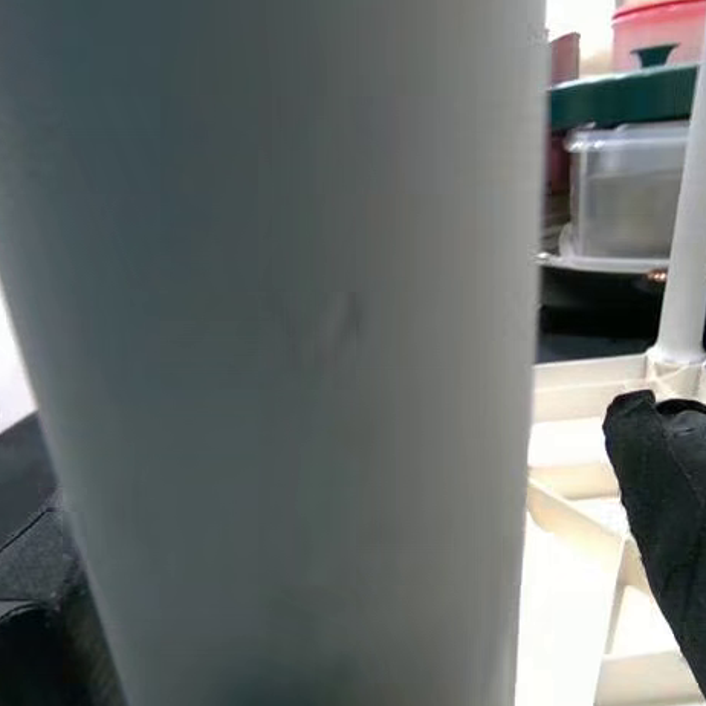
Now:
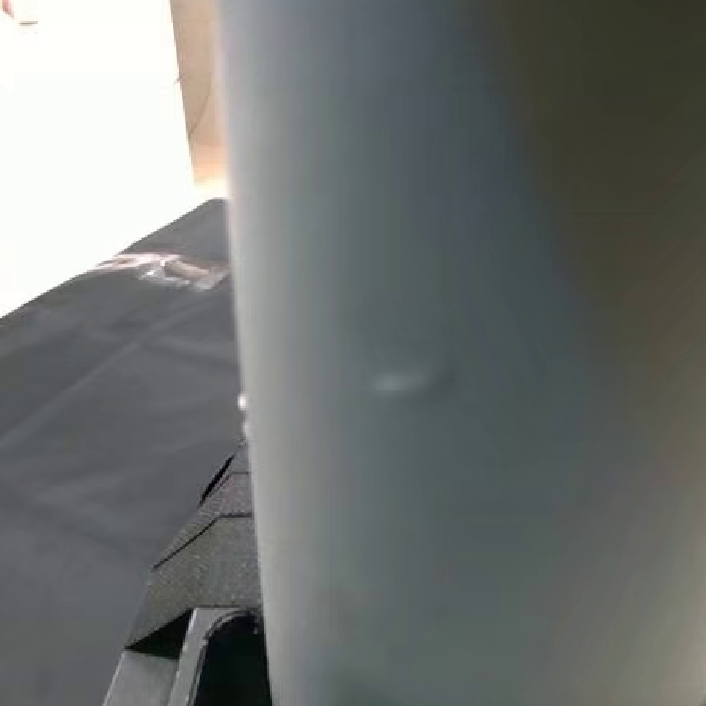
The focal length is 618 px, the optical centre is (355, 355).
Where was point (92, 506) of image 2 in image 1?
hidden
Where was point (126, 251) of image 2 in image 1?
hidden
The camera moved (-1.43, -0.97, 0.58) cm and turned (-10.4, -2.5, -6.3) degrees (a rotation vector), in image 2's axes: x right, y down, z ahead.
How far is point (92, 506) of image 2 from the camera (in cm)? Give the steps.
Match in image 1: hidden, so can't triangulate
Depth ≈ 42.0 cm
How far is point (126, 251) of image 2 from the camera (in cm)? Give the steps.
Match in image 1: hidden, so can't triangulate
Depth ≈ 76.9 cm
